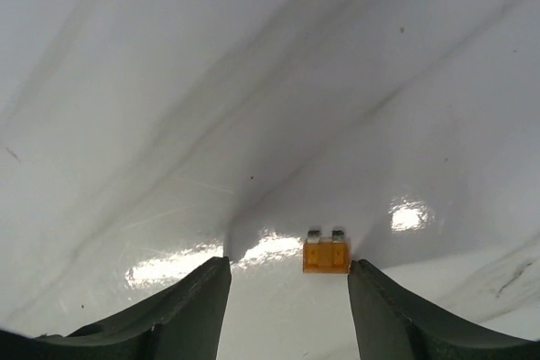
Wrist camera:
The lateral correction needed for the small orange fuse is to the right.
